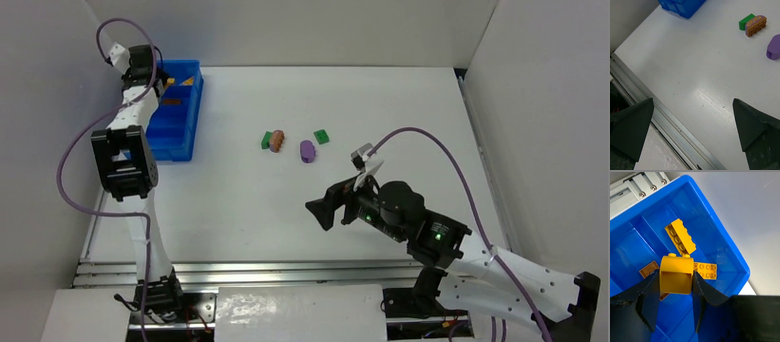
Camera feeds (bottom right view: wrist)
The estimated length of the yellow brick at <680, 237> is 0.064 m.
From the lens, the yellow brick at <680, 237> is about 0.242 m away.
